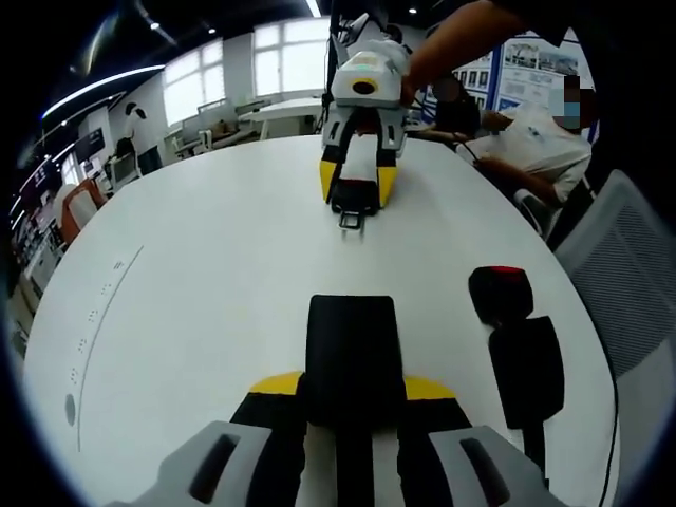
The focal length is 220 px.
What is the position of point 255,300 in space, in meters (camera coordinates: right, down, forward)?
(-0.070, 0.021, 0.159)

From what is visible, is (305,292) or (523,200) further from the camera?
(523,200)

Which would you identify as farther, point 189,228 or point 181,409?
point 189,228

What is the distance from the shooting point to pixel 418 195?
282 millimetres

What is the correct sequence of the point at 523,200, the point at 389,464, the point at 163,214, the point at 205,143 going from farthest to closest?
the point at 205,143 → the point at 523,200 → the point at 163,214 → the point at 389,464

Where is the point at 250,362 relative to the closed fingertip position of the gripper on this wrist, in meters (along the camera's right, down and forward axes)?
(-0.065, -0.002, 0.010)

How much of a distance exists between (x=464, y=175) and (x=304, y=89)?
4279mm

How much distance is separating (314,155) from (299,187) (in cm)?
15.0

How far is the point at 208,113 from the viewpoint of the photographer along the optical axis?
2103 mm

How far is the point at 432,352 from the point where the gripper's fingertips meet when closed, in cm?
5.6

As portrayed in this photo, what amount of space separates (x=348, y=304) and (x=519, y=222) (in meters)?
0.31

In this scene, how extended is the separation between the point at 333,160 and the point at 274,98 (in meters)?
4.47

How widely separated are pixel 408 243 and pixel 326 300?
0.12m

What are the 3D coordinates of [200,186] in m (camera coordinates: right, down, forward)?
(-0.263, -0.155, 0.314)

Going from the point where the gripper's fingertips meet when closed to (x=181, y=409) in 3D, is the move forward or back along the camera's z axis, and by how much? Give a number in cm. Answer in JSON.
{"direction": "back", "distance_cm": 2.1}

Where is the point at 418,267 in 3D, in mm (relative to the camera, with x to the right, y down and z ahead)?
(61, -5, 188)

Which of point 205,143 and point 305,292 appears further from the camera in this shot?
point 205,143

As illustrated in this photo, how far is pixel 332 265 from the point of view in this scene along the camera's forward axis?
7.34 inches

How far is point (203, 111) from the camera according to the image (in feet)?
6.73

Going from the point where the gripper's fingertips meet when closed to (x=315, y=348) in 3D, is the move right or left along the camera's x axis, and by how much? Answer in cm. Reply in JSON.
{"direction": "left", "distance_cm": 1.9}

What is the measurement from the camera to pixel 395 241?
21.1cm

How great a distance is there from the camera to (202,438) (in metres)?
0.05

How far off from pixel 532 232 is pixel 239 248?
1.267ft

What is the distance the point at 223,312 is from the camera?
0.15 meters

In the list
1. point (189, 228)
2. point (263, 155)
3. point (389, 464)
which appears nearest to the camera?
point (389, 464)

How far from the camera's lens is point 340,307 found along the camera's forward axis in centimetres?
11.8

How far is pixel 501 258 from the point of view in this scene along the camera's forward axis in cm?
20.3
